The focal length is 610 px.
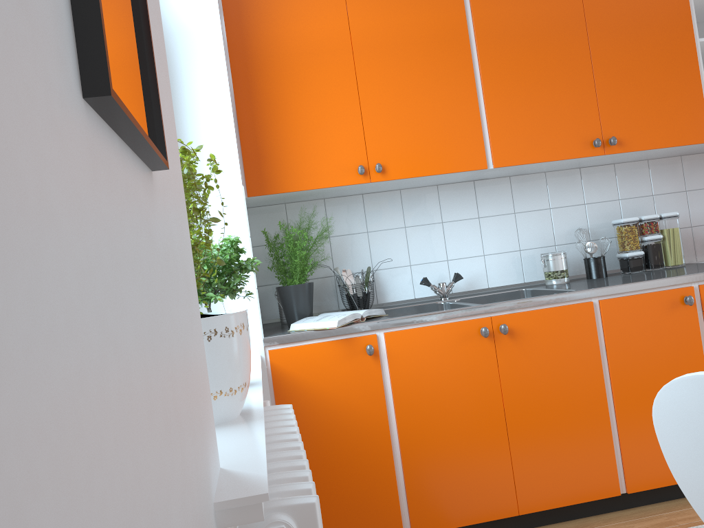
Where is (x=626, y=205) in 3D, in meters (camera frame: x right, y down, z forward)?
(1.49, -0.26, 3.09)

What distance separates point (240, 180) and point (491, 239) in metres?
1.39

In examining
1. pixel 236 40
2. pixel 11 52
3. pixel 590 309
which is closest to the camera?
pixel 11 52

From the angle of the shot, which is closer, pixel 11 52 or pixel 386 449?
pixel 11 52

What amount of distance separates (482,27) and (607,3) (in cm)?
60

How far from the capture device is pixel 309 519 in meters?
0.93

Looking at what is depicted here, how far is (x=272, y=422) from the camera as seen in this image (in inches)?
56.6

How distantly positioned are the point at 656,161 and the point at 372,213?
151 centimetres

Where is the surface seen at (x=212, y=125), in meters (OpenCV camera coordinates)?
(-0.43, -0.47, 2.18)

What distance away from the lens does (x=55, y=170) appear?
0.29 metres

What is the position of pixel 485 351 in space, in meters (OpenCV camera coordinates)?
(0.57, 0.35, 2.28)

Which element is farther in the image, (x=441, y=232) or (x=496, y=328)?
(x=441, y=232)

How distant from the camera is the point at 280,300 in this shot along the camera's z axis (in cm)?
243

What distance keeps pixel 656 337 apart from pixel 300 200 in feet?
5.24

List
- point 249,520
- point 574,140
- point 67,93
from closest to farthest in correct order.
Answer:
point 67,93 → point 249,520 → point 574,140

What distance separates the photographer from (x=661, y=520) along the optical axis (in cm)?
223

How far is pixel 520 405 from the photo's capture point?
2.28 metres

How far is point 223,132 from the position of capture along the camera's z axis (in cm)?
219

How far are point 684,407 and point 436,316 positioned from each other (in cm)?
139

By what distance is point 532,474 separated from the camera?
89.7 inches

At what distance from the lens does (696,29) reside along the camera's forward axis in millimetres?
2795

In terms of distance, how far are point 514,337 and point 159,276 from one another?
194 cm

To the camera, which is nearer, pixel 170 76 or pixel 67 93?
pixel 67 93
